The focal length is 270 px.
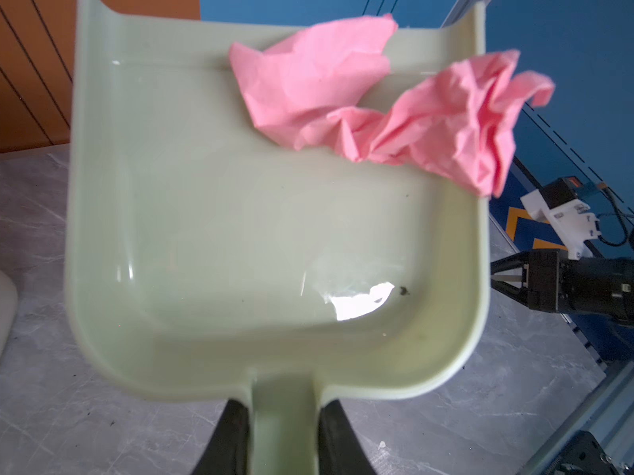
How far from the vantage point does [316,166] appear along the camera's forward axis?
0.099 meters

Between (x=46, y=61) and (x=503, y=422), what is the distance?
33.41 inches

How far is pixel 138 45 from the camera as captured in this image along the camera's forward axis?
3.41 inches

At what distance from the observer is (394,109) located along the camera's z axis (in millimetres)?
89

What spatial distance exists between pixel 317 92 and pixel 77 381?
41.6 centimetres

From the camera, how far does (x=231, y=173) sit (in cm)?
9.5

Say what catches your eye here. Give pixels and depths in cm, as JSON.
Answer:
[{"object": "paper scraps", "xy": [421, 127], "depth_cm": 9.2}, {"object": "dustpan", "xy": [241, 206], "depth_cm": 9.5}]

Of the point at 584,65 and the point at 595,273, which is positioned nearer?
the point at 595,273

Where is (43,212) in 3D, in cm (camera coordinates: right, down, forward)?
(-41.5, -3.6, 35.3)

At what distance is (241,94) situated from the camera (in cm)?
9.5

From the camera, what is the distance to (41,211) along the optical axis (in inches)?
13.90

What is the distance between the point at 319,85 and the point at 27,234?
48.7cm

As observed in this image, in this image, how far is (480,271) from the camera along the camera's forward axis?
9.9 cm

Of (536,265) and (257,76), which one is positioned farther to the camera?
(536,265)

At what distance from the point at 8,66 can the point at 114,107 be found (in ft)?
1.470

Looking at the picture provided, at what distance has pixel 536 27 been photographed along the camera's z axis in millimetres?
581

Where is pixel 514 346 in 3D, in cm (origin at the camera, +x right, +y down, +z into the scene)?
(34.9, 18.3, 53.2)
